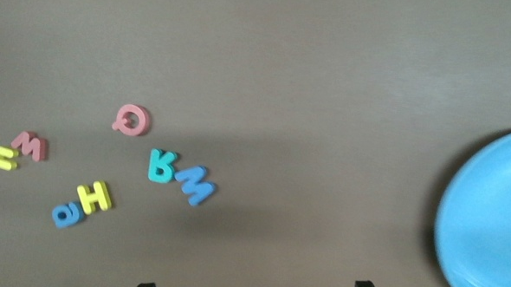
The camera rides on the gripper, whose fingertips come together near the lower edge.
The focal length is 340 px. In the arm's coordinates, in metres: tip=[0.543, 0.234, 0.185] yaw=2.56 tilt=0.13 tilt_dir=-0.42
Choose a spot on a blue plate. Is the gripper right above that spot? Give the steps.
Blue plate: at (495, 217)
Spot straight below the gripper: (289, 196)
Offset right in the image ≈ 0.202 m
Offset up in the image ≈ -0.017 m
Image right, in the arm's axes = (cos(yaw), sin(yaw)) = (cos(2.56), sin(2.56)) = (-0.836, 0.549)
Image up, in the arm's axes = (-sin(yaw), cos(yaw)) = (-0.549, -0.836)
Move = offset right * image right + offset up * image up = 0.202 * (-0.836, 0.549) + (-0.017) * (-0.549, -0.836) = (-0.160, 0.125) m
Target = tip + move = (0.543, 0.234) + (-0.160, 0.125) = (0.383, 0.359) m
Distance to move = sqrt((-0.160)^2 + 0.125^2) = 0.203 m
Lined up (within 0.02 m)? 0.203 >= 0.02, so no
